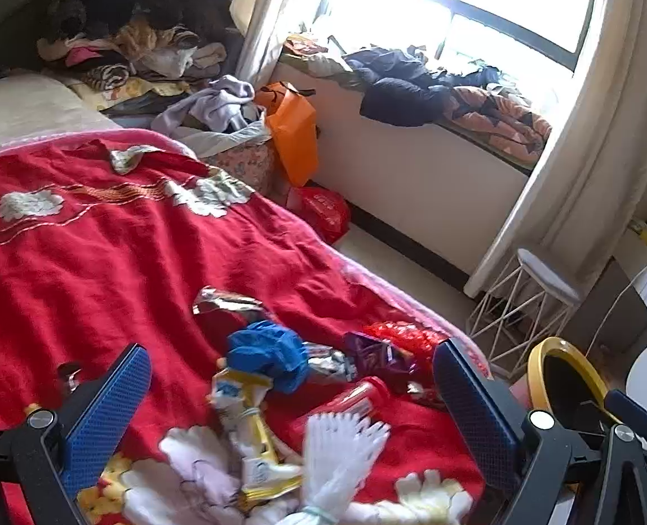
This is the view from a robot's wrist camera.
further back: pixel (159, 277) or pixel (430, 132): Pixel (430, 132).
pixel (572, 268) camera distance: 121 cm.
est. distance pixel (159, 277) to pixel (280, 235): 18 cm.
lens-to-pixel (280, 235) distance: 46 cm.
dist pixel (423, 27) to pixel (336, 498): 242 cm.
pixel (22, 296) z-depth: 22 cm.
